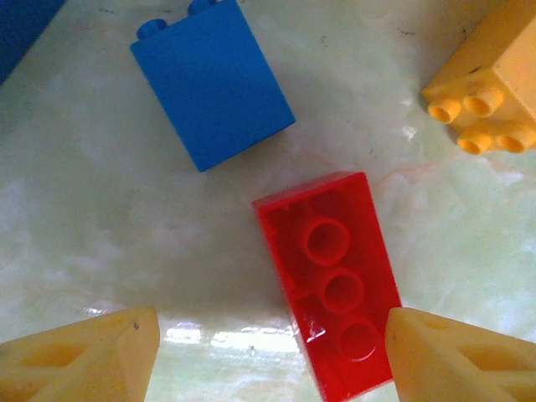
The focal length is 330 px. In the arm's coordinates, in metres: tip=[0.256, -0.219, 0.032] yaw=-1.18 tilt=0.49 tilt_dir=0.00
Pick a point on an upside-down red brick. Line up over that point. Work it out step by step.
Upside-down red brick: pixel (331, 280)
Spot straight below the gripper: (261, 283)
Gap right in the image ≈ 0.018 m
Gap up in the image ≈ 0.007 m
Image right, in the arm's axes = (cos(yaw), sin(yaw)) = (cos(-1.18), sin(-1.18)) = (0.381, -0.925)
Image up, in the arm's axes = (-sin(yaw), cos(yaw)) = (0.925, 0.381)
Move = gap right × image right + gap up × image up = 0.018 × (0.381, -0.925) + 0.007 × (0.925, 0.381) = (0.013, -0.014) m
Goal = tip + move = (0.256, -0.219) + (0.013, -0.014) = (0.269, -0.233) m
Length of the move = √(0.013² + (-0.014)²) = 0.019 m
Lined up to begin with (within 0.02 m)? 0.019 < 0.02, so yes
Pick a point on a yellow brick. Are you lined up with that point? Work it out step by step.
Yellow brick: pixel (486, 79)
Spot straight below the gripper: (261, 283)
Gap right in the image ≈ 0.058 m
Gap up in the image ≈ 0.064 m
Image right, in the arm's axes = (cos(yaw), sin(yaw)) = (cos(-1.18), sin(-1.18)) = (0.381, -0.925)
Image up, in the arm's axes = (-sin(yaw), cos(yaw)) = (0.925, 0.381)
Move = gap right × image right + gap up × image up = 0.058 × (0.381, -0.925) + 0.064 × (0.925, 0.381) = (0.081, -0.029) m
Goal = tip + move = (0.256, -0.219) + (0.081, -0.029) = (0.337, -0.248) m
Length of the move = √(0.081² + (-0.029)²) = 0.086 m
Lined up (within 0.02 m)? 0.086 ≥ 0.02, so no
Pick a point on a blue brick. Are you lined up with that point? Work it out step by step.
Blue brick: pixel (213, 84)
Spot straight below the gripper: (261, 283)
Gap right in the image ≈ -0.016 m
Gap up in the image ≈ 0.063 m
Image right, in the arm's axes = (cos(yaw), sin(yaw)) = (cos(-1.18), sin(-1.18)) = (0.381, -0.925)
Image up, in the arm's axes = (-sin(yaw), cos(yaw)) = (0.925, 0.381)
Move = gap right × image right + gap up × image up = -0.016 × (0.381, -0.925) + 0.063 × (0.925, 0.381) = (0.052, 0.039) m
Goal = tip + move = (0.256, -0.219) + (0.052, 0.039) = (0.308, -0.180) m
Length of the move = √(0.052² + 0.039²) = 0.065 m
Lined up (within 0.02 m)? 0.065 ≥ 0.02, so no
